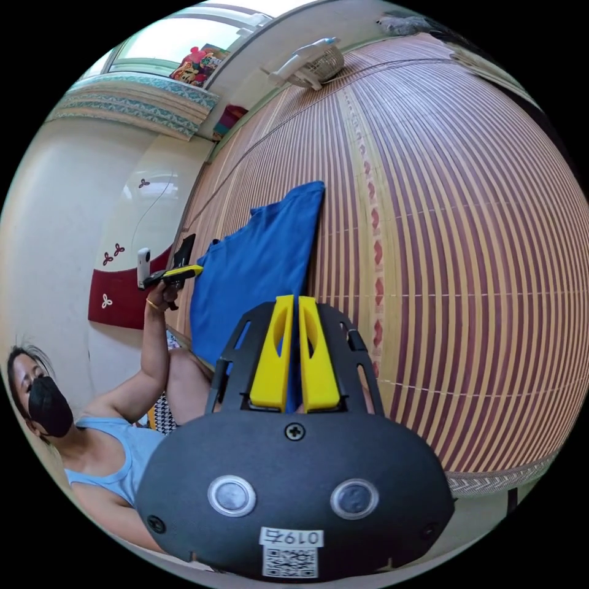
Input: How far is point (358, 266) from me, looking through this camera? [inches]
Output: around 8.8 in
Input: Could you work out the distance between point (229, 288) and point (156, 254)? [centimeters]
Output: around 145.4 cm
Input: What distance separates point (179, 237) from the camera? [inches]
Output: around 55.9 in
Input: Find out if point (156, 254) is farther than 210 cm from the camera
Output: no
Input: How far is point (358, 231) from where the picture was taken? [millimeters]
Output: around 228 mm
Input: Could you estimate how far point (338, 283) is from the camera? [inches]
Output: around 9.6 in
